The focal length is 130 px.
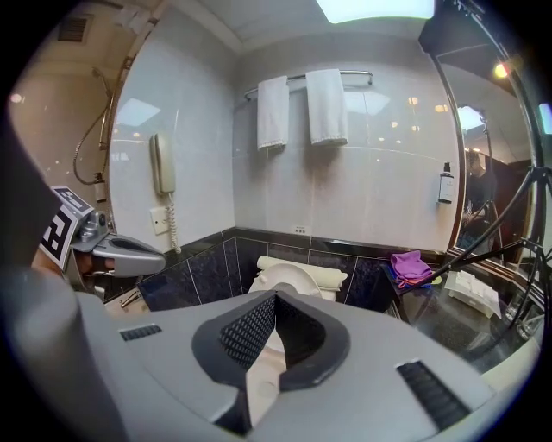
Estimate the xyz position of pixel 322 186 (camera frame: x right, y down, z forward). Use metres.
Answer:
(0.196, -0.169, 0.533)

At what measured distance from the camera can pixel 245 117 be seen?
1.919ft

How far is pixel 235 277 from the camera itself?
2.724ft

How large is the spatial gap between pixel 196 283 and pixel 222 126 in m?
0.82

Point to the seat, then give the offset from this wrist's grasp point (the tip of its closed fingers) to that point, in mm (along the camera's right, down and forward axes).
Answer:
[284, 278], offset (36, 155, 388)

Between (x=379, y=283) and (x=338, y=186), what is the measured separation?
0.49 metres

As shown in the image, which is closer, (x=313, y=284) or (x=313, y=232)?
(x=313, y=284)

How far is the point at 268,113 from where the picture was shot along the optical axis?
1.479 feet

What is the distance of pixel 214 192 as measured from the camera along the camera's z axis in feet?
2.00

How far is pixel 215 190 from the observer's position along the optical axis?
0.61 m

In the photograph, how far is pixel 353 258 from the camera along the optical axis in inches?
21.58

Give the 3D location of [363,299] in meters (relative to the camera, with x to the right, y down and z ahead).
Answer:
(0.462, 0.395, 0.564)

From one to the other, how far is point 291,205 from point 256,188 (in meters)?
0.20

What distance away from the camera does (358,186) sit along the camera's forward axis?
0.47m

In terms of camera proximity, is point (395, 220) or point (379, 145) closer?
point (379, 145)

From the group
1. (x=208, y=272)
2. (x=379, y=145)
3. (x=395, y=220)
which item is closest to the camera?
(x=379, y=145)

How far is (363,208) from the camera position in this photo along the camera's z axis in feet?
1.59

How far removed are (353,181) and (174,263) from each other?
808 millimetres
